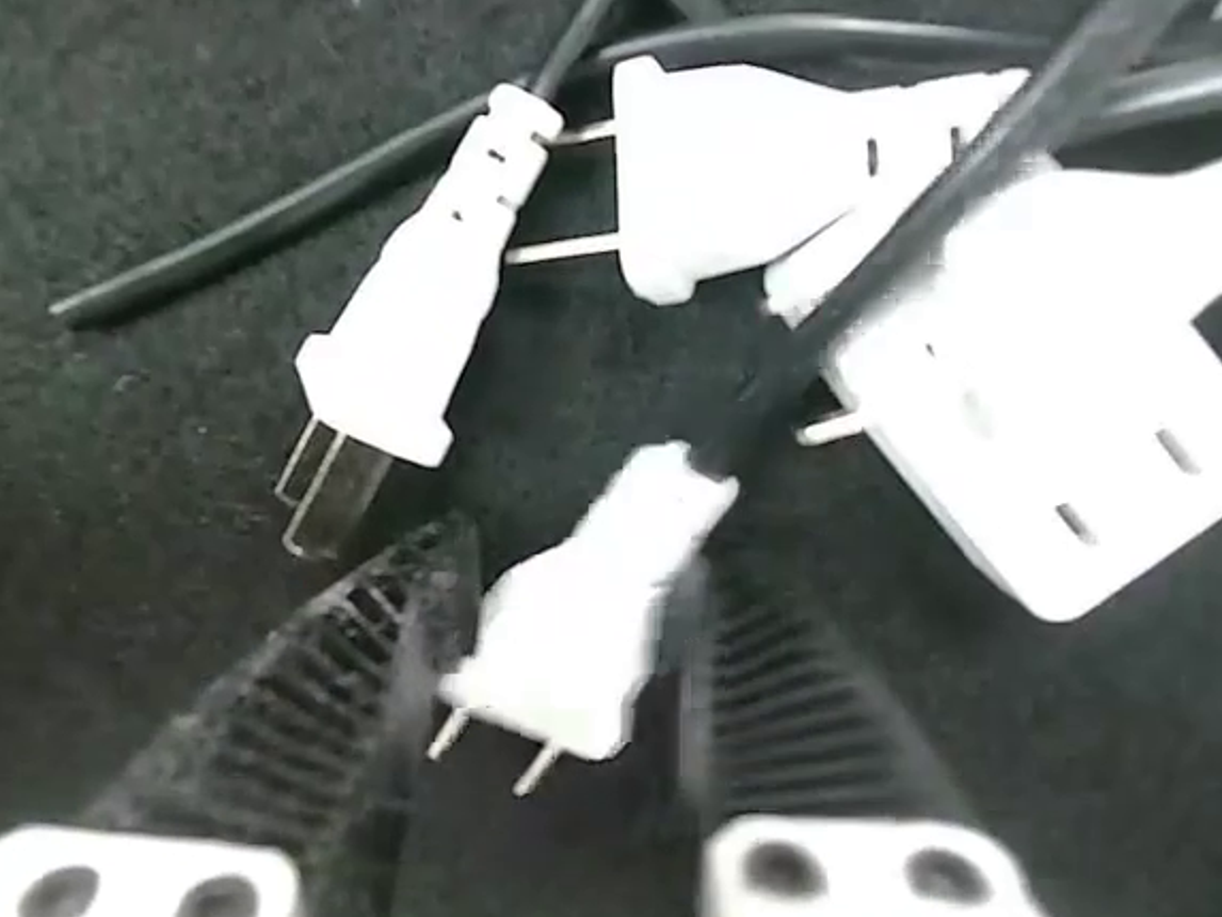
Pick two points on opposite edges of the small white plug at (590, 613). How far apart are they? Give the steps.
Physical span ≈ 2.0 cm
Edges: (502, 574), (657, 644)
Span in pixels = sqrt((657 - 502)^2 + (644 - 574)^2) = 170 px
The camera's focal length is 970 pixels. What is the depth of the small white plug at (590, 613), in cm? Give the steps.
Depth = focal length * physical span / span in pixels = 970 * 2.0 / 170 = 11.4 cm
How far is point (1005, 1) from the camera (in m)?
0.102
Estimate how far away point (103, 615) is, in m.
0.121
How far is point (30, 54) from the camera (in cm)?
10.5
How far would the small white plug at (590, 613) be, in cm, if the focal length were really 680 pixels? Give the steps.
Depth = focal length * physical span / span in pixels = 680 * 2.0 / 170 = 8.0 cm
